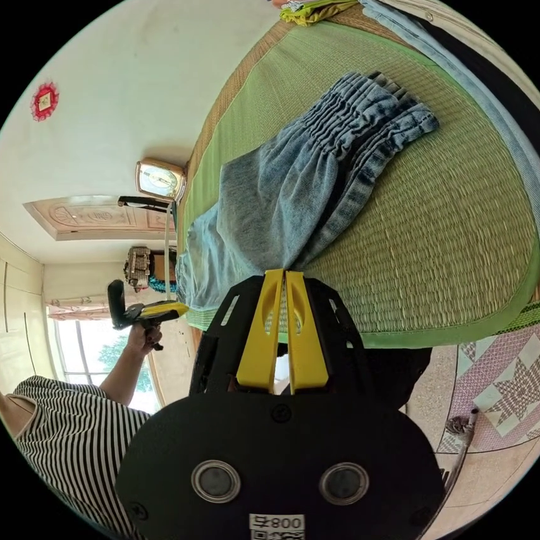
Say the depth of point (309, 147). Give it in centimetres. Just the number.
18.5
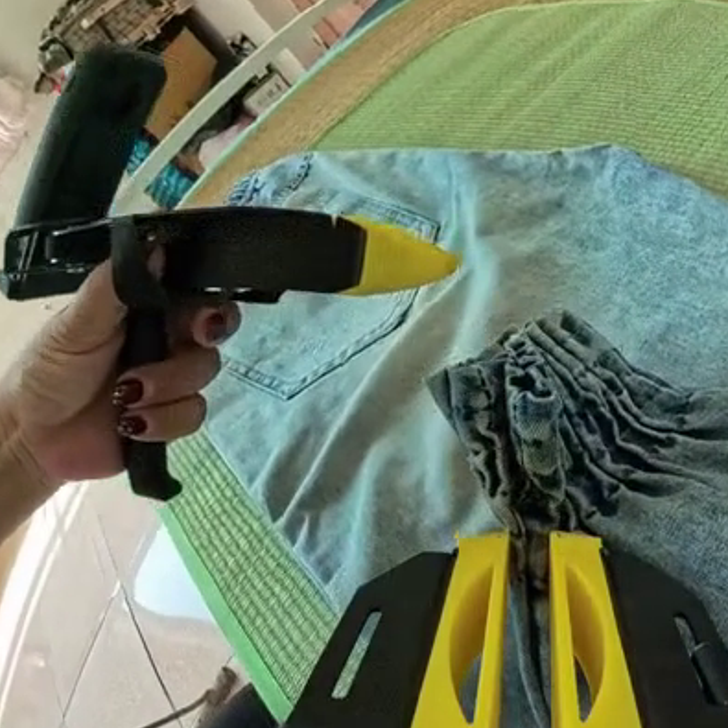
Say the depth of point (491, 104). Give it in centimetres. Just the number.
57.4
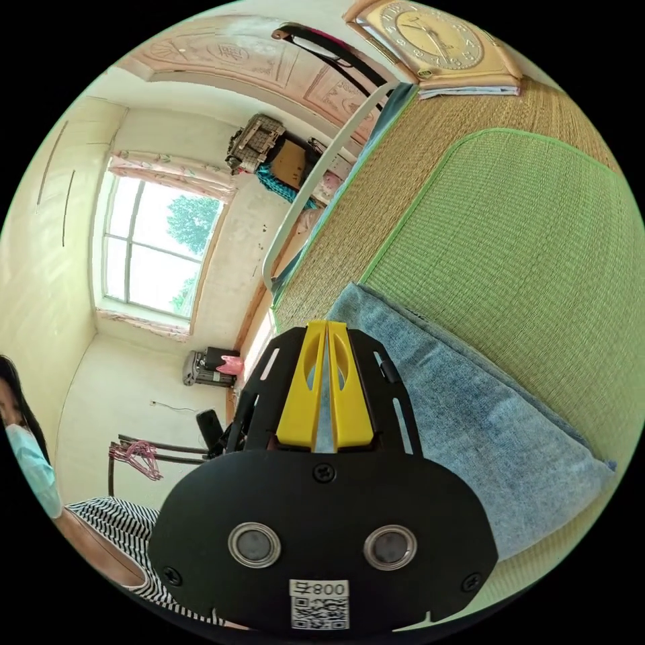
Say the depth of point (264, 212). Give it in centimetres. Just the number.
253.0
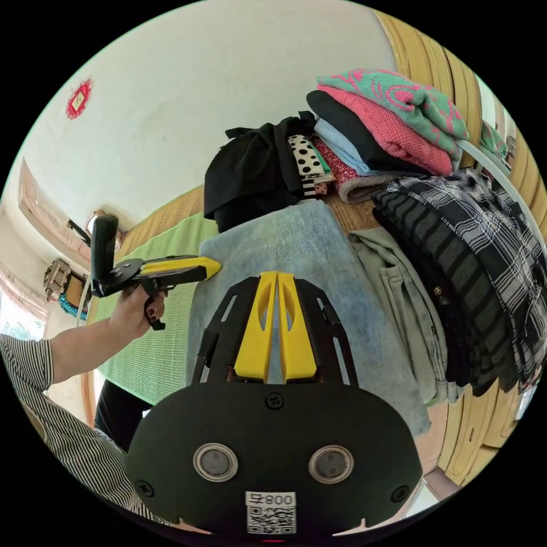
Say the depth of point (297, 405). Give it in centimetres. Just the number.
4.4
